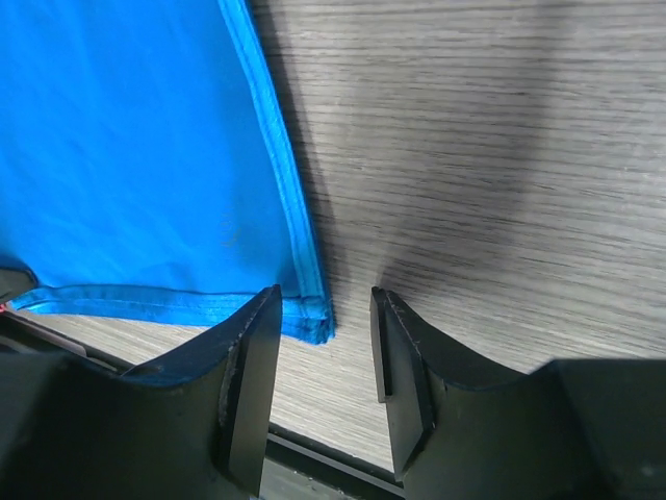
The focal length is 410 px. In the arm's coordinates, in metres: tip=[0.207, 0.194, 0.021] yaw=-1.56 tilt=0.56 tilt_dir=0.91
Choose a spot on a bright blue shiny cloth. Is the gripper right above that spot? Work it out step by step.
Bright blue shiny cloth: at (153, 203)
Spot straight below the gripper: (339, 283)
Error right in the image ~ -0.088 m
Error up in the image ~ 0.018 m
Image right, in the arm's axes = (cos(yaw), sin(yaw)) = (cos(-1.56), sin(-1.56)) = (0.011, -1.000)
Image up, in the arm's axes = (-sin(yaw), cos(yaw)) = (1.000, 0.011)
Move = error right * image right + error up * image up = -0.088 * (0.011, -1.000) + 0.018 * (1.000, 0.011) = (0.017, 0.088) m
Target = tip + move = (0.207, 0.194) + (0.017, 0.088) = (0.224, 0.282) m
Distance to move = sqrt(0.017**2 + 0.088**2) = 0.090 m
Lined up (within 0.02 m)? 0.090 >= 0.02, so no
